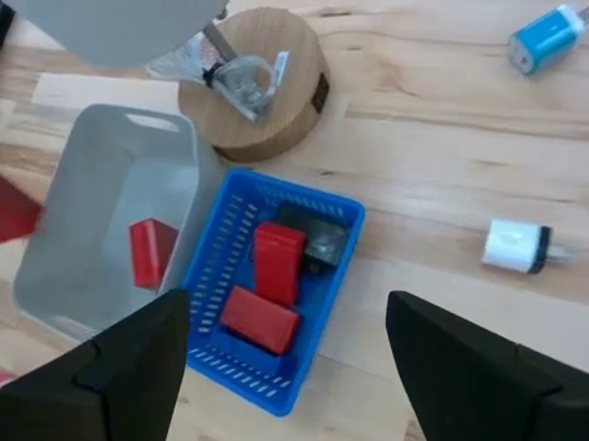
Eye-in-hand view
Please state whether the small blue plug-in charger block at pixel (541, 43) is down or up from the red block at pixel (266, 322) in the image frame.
up
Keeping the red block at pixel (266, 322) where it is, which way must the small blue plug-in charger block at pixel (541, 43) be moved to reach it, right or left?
left
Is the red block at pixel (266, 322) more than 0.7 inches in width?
yes
